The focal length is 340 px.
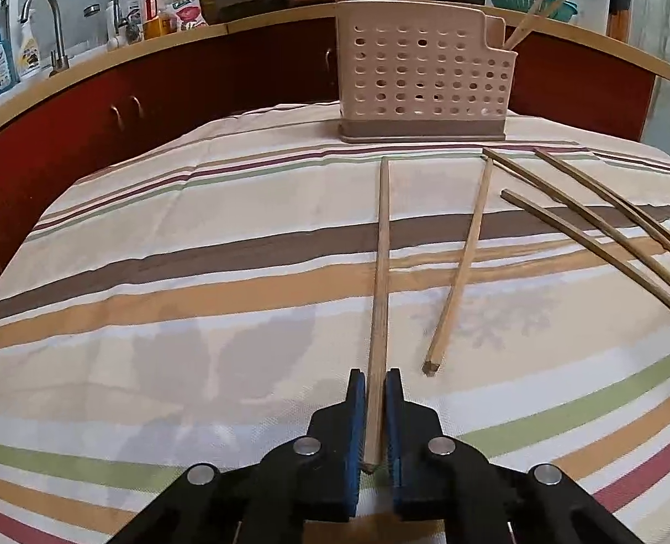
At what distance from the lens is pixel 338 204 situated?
23.2 centimetres

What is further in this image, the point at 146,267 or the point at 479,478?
the point at 146,267

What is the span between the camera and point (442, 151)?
11.74 inches

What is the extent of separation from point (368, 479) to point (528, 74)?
0.78 metres

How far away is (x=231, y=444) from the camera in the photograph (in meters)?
0.11

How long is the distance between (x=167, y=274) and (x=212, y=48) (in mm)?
871

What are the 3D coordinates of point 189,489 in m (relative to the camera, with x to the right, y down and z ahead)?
(-0.035, 0.048, 0.062)

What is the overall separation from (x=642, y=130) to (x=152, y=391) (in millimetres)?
931

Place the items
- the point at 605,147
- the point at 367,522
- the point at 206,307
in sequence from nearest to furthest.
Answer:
1. the point at 367,522
2. the point at 206,307
3. the point at 605,147

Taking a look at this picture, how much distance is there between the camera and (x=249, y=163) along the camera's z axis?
0.999ft

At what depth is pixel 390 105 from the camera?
0.982 ft

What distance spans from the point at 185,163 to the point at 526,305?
34.2 centimetres

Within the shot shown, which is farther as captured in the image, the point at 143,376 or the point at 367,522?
the point at 143,376

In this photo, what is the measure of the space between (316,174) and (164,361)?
0.19 m

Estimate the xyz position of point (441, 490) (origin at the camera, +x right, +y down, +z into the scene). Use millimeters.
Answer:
(23, 50, 63)

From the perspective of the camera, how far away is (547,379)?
11.9cm

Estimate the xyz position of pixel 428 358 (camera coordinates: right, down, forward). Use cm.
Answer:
(3.8, 3.5, 13.3)

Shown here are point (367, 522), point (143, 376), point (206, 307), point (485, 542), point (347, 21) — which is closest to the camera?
point (485, 542)

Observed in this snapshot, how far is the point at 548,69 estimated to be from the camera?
52.4 centimetres

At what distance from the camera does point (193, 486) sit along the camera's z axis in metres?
0.06

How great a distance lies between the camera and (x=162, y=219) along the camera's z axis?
0.24 m

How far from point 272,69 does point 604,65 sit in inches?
32.29

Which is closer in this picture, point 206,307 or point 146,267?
point 206,307
